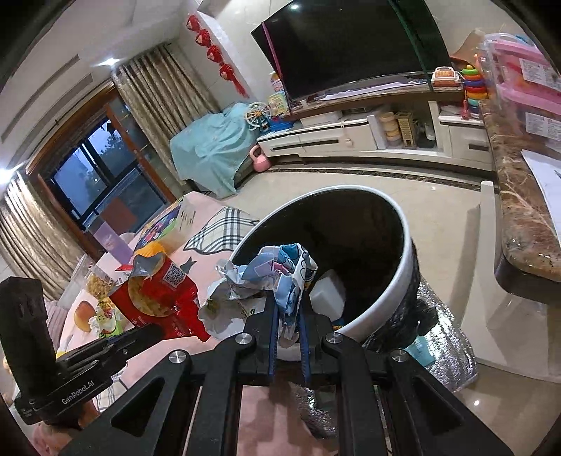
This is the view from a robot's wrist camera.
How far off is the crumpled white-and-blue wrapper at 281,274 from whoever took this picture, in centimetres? approx. 10.7 cm
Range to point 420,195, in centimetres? approx. 85.7 cm
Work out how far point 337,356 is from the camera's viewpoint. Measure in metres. approx. 0.066 m
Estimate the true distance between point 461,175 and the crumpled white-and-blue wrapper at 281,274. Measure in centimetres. approx. 115.0 cm
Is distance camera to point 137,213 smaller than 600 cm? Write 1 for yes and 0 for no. 1
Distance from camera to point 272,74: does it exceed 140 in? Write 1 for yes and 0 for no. 0
